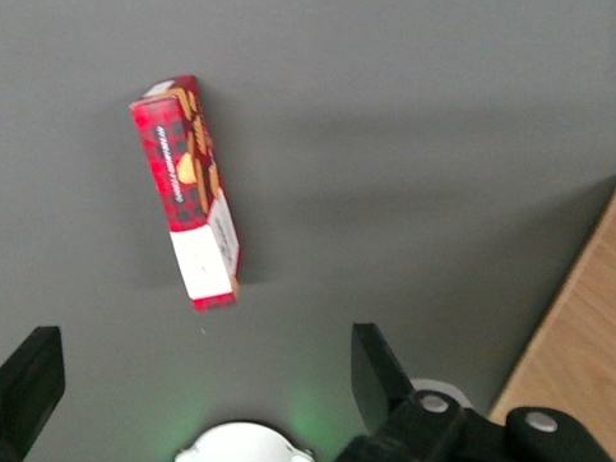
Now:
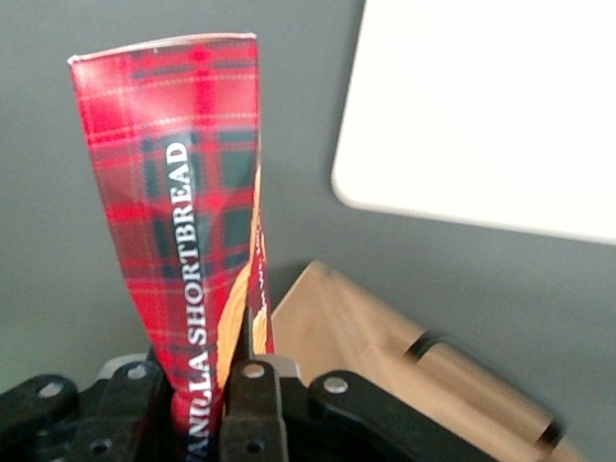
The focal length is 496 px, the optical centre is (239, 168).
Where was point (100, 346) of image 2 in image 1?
[428, 304]
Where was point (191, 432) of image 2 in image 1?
moved
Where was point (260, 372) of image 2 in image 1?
on the gripper
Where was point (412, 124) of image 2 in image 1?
out of view
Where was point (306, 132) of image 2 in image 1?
[608, 41]
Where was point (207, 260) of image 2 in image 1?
moved
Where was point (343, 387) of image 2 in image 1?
on the gripper
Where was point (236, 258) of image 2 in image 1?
moved
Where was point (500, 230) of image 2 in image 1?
out of view
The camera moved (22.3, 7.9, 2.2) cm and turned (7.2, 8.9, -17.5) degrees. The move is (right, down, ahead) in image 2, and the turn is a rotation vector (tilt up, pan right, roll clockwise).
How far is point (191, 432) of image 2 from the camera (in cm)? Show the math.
Same point in image 1: it moved, so can't triangulate
Depth ≈ 11.5 cm
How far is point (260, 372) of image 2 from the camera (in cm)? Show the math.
Same point in image 1: it moves with the camera, so can't triangulate
Depth ≈ 11.5 cm
